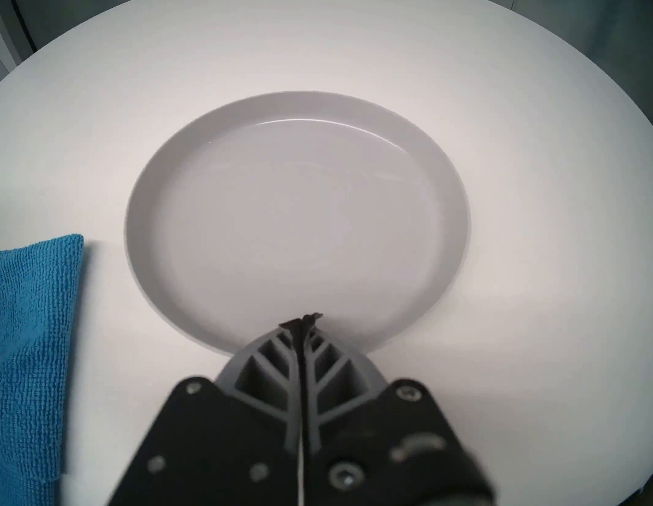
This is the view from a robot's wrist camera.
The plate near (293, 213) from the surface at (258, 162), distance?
49 mm
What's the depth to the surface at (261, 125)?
211 mm
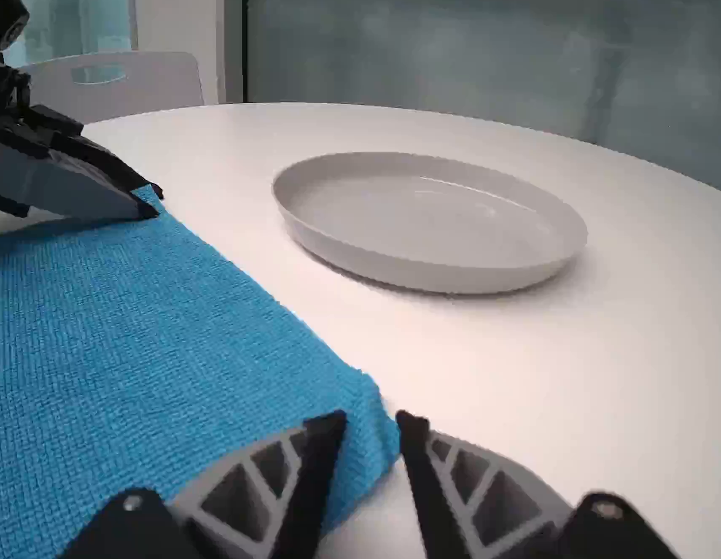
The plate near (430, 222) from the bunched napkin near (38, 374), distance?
216 mm
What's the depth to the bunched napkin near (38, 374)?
123 mm
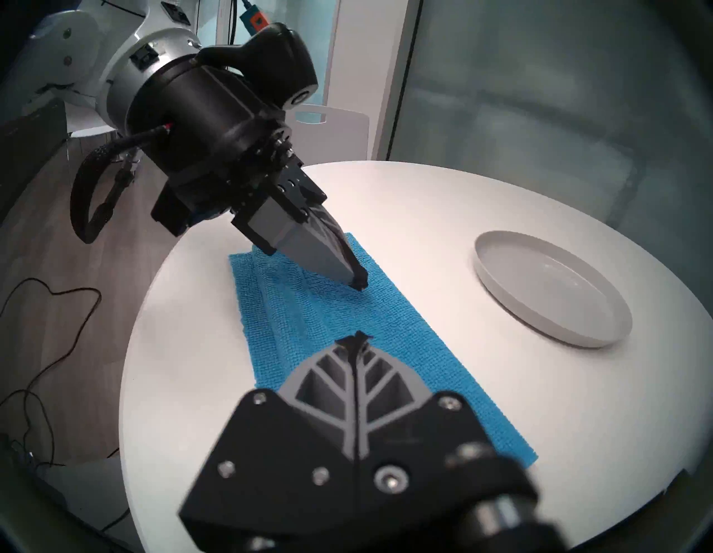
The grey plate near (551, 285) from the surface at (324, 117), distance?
955 mm
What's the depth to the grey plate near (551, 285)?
282 mm
